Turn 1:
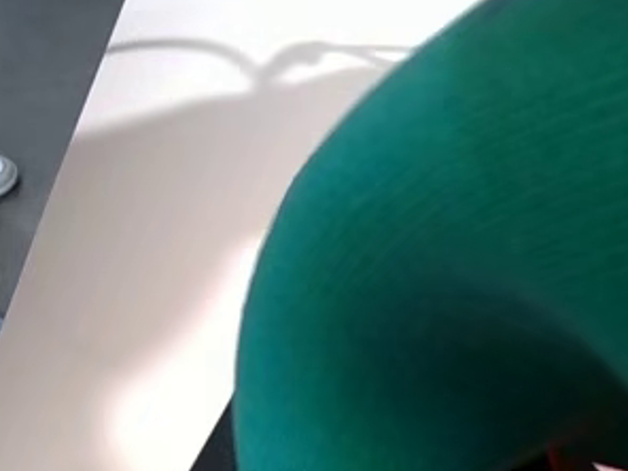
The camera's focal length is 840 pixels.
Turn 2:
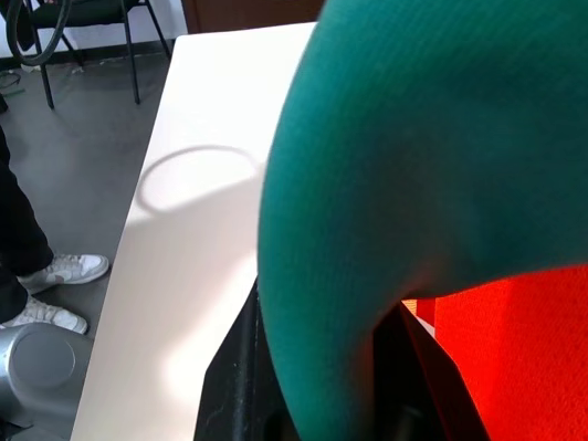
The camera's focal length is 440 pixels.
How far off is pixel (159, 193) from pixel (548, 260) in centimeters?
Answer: ~33.3 centimeters
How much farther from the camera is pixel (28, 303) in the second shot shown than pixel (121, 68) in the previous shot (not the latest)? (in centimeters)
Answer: 86.7 centimeters
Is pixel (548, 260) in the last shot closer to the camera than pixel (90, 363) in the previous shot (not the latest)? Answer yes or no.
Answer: yes
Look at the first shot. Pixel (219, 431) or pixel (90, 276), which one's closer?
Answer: pixel (219, 431)
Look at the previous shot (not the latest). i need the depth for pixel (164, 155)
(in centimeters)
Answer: ~32.0 centimeters
